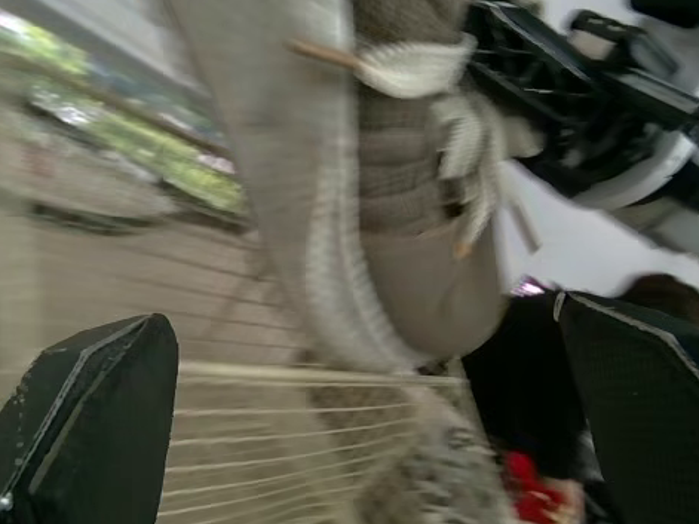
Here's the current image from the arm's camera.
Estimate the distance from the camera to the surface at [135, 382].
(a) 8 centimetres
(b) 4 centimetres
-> (a)
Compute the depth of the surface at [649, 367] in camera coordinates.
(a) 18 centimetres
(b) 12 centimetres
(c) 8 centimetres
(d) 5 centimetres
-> (c)
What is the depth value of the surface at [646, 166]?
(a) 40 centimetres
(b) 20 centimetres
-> (b)
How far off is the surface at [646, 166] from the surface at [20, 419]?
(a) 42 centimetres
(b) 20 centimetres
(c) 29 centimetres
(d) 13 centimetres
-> (b)
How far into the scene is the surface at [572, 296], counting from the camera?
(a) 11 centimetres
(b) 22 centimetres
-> (a)
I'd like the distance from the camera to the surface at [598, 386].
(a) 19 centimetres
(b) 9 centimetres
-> (b)
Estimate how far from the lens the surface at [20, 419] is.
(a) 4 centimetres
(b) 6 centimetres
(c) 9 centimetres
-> (b)
